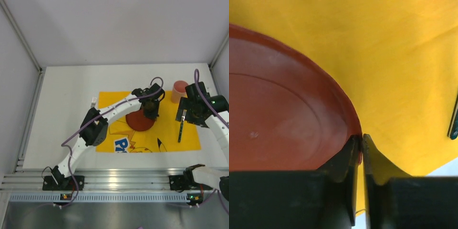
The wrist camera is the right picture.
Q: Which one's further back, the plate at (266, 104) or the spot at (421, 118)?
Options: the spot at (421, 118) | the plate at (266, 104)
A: the spot at (421, 118)
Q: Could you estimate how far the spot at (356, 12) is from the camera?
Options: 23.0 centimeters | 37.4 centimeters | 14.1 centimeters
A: 14.1 centimeters
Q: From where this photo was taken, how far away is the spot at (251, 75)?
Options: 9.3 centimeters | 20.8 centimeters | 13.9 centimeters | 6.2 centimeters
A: 13.9 centimeters
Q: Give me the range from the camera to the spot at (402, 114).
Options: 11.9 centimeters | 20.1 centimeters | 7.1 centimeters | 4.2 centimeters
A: 20.1 centimeters
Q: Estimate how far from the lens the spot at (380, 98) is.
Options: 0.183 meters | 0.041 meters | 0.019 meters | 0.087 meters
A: 0.183 meters
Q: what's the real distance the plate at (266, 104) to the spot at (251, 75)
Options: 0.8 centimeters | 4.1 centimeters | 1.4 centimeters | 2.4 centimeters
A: 2.4 centimeters
